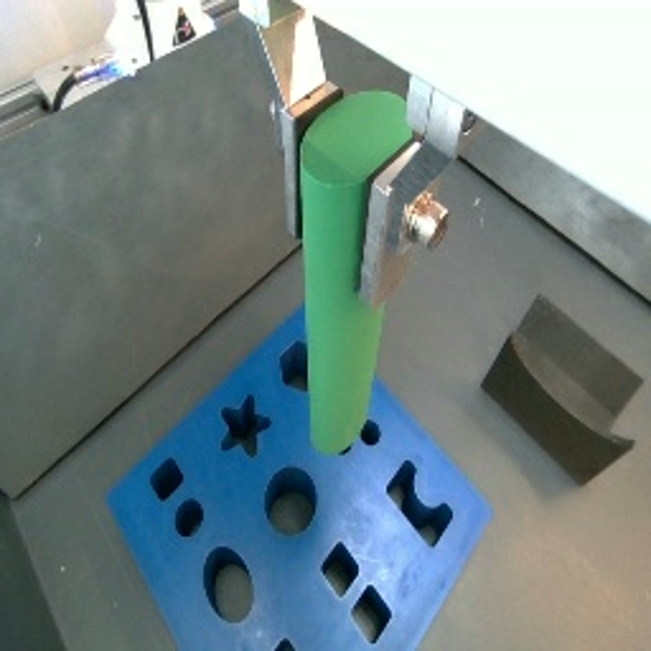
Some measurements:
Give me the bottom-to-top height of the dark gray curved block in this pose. Roughly 2.5 in
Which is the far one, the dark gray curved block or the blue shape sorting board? The dark gray curved block
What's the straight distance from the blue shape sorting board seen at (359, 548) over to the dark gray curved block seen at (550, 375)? Roughly 10.6 in
